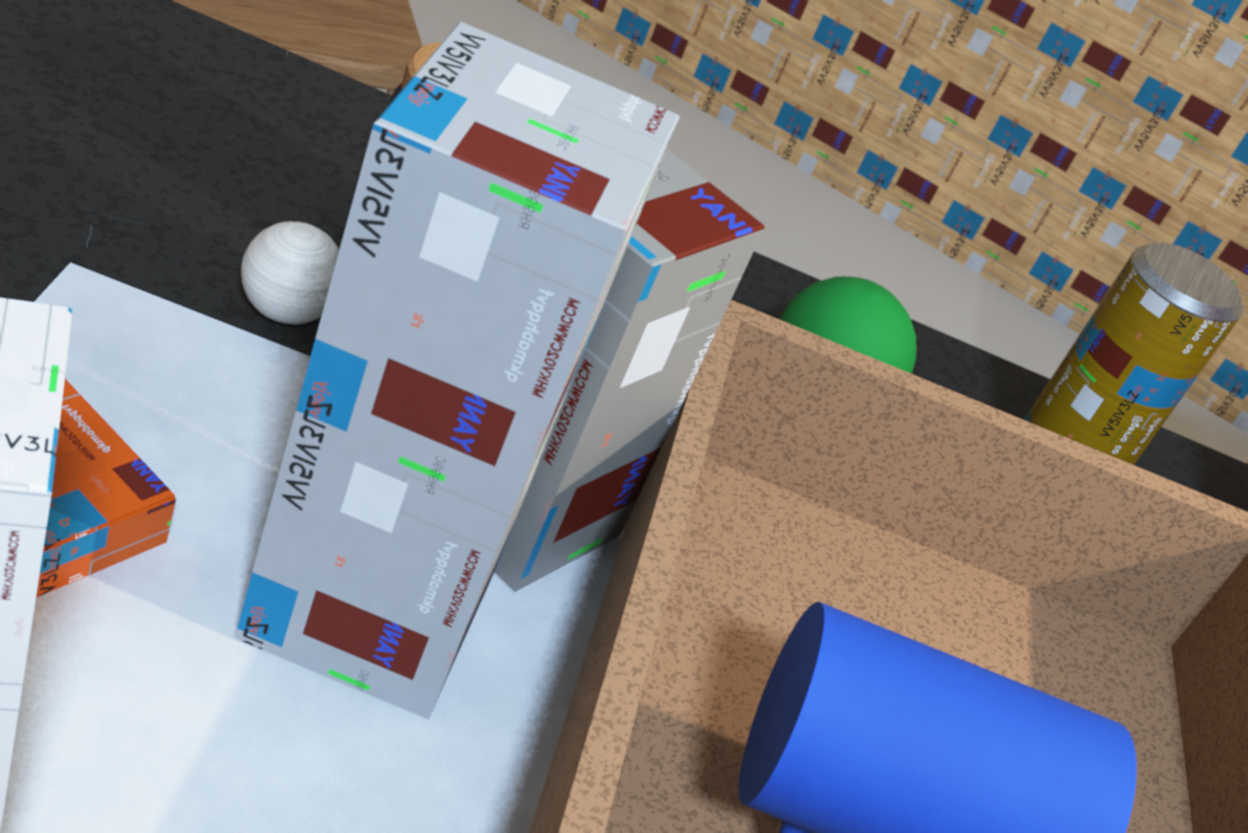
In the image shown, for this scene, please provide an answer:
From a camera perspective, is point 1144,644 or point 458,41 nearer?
point 458,41

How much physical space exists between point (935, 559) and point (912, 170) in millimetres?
2269

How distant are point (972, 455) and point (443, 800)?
27.6 centimetres

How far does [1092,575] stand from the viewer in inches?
27.16

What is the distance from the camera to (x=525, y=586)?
23.70 inches

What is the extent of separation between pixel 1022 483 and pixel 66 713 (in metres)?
0.389

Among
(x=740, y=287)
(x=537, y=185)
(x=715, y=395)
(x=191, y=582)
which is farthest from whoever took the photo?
(x=740, y=287)

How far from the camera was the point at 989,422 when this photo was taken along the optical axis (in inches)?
25.82

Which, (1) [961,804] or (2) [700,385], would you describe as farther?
(2) [700,385]

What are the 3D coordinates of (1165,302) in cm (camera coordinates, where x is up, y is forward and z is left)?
(4.8, 67.3, -23.0)

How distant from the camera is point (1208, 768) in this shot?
2.058 ft

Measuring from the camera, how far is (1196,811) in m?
0.623

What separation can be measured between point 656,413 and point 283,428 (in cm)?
15.1

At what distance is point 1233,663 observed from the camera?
25.23 inches

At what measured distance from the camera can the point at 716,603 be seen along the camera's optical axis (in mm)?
627

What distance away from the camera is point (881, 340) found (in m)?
0.712

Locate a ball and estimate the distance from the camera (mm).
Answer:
(290,271), 644 mm

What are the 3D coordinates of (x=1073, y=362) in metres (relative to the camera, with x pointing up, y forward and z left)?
(0.024, 0.716, -0.203)
